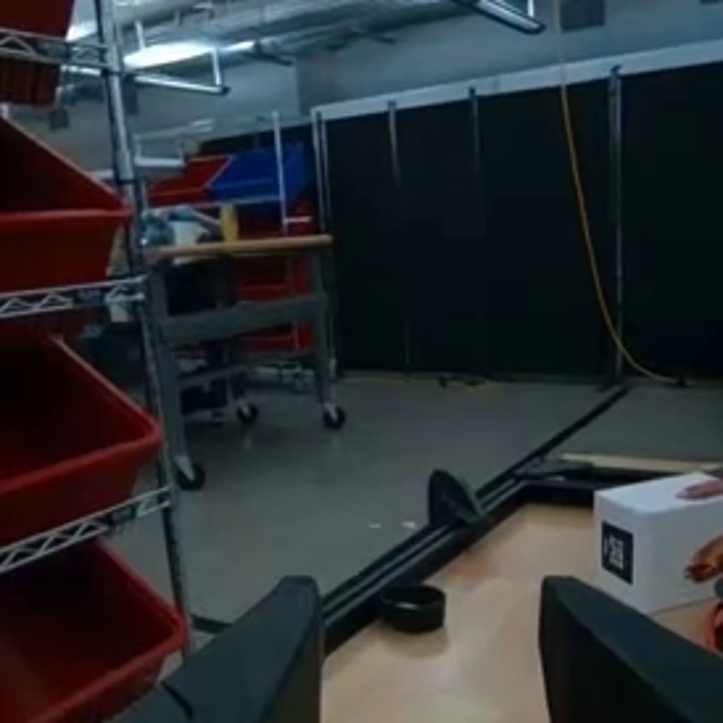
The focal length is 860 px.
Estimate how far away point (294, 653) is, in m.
0.084
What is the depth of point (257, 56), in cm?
525.0
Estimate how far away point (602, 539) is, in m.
0.595
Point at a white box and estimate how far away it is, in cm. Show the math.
Location: (679, 542)
Endpoints: (678, 476), (678, 605)
Size in pixels = 605 - 476 = 129 px
Physical size ≈ 8.9 cm
Depth = focal length * physical size / size in pixels = 860 * 8.9 / 129 = 59.3 cm
